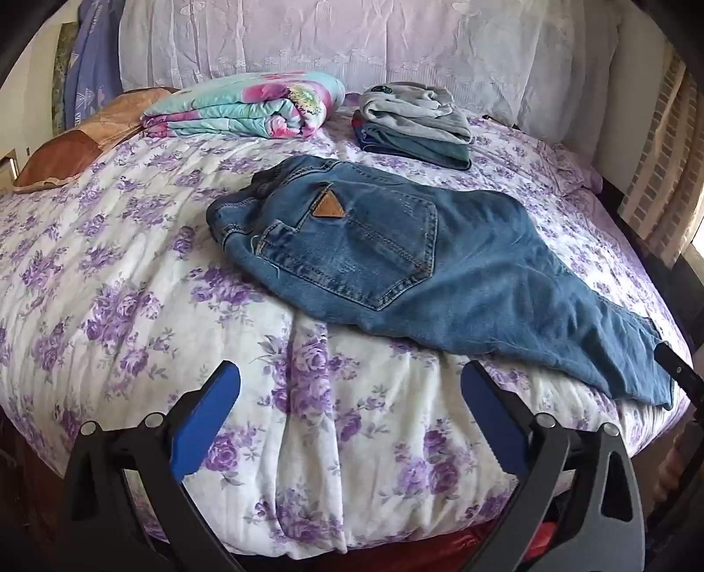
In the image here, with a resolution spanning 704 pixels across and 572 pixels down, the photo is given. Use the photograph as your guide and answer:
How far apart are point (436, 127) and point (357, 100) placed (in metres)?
0.408

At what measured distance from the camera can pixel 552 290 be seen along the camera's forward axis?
0.698 ft

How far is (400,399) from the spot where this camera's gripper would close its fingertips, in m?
0.052

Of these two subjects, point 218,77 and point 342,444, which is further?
point 218,77

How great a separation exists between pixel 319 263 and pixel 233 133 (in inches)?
18.06

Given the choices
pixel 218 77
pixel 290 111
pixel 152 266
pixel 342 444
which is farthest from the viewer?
pixel 218 77

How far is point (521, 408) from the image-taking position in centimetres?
6.9

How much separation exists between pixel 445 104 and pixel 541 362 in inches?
21.78

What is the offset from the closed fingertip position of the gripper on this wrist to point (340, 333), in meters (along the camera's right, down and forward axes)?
(-0.006, -0.003, 0.058)

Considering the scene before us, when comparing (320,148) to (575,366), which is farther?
(320,148)

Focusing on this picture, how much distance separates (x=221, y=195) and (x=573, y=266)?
53.4 cm

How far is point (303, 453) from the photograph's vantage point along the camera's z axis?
0.419ft

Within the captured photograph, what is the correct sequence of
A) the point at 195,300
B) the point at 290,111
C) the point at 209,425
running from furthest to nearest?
the point at 290,111 → the point at 195,300 → the point at 209,425

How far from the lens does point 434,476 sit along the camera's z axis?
0.407 feet

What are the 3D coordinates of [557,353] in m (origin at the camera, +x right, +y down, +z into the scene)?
(0.188, 0.058, 0.186)

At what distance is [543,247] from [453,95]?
716 millimetres

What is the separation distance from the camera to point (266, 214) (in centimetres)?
18.7

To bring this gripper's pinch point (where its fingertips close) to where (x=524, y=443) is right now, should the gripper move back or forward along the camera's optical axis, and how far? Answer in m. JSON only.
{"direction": "back", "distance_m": 0.074}

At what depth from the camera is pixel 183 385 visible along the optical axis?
124 mm

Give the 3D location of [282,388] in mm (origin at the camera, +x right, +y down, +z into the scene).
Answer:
(-40, 60, 151)

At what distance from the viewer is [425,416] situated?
0.148 m

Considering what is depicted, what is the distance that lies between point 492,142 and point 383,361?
80.8 cm

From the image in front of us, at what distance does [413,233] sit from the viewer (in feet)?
0.656

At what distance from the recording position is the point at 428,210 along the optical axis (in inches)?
7.79

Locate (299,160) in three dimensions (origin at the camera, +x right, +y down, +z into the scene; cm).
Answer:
(-4.9, -12.5, 24.1)

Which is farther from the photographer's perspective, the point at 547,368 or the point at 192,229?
the point at 192,229

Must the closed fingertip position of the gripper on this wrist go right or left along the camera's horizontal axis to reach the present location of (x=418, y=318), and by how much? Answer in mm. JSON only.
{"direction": "right", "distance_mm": 51}
